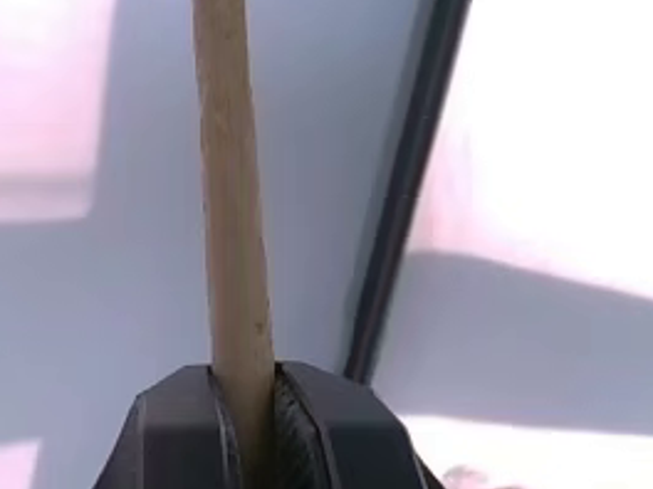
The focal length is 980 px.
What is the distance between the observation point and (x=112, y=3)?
76.2cm

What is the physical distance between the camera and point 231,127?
0.096 m

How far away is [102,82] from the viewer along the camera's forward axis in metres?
0.773

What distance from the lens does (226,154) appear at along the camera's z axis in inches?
3.77

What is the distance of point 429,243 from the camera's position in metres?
1.038

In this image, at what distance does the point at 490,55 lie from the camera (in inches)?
39.92

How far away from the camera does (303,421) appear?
0.266 feet

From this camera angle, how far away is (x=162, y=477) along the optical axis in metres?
0.070

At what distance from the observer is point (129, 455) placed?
0.245 ft
